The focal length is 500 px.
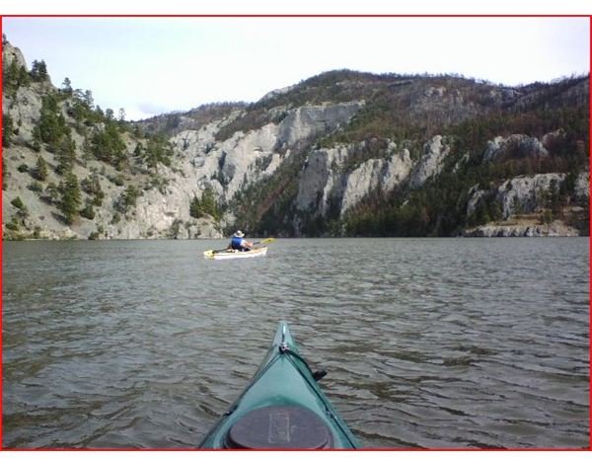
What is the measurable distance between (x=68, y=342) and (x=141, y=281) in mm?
13178

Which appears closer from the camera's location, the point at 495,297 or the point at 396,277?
the point at 495,297

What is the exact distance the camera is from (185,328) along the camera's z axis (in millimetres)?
14078

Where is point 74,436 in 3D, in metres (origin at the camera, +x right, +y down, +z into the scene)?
(-3.09, 2.89, 7.00)

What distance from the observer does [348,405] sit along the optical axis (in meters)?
8.09

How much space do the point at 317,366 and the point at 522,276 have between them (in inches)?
745

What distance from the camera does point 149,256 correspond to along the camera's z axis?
48.1 meters

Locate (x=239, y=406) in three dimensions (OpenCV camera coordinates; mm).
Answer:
(-652, 2029, 5770)

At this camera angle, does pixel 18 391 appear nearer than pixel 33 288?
Yes

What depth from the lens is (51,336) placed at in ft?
42.2

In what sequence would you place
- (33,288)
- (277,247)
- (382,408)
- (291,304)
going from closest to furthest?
(382,408) → (291,304) → (33,288) → (277,247)

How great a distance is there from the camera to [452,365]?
10.1 metres

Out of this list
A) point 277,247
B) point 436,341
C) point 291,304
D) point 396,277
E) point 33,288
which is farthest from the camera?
point 277,247

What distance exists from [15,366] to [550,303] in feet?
52.1

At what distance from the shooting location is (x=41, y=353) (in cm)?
1120

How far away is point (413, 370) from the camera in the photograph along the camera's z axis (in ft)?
32.1

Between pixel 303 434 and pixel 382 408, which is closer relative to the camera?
pixel 303 434

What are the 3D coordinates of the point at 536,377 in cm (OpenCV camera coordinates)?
(443, 273, 925)

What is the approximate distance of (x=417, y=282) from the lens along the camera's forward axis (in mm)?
23438

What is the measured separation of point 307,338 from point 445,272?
58.0 feet

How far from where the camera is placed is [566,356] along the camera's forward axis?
415 inches

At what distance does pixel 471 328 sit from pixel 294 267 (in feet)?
71.8

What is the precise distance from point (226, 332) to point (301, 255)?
37.7m
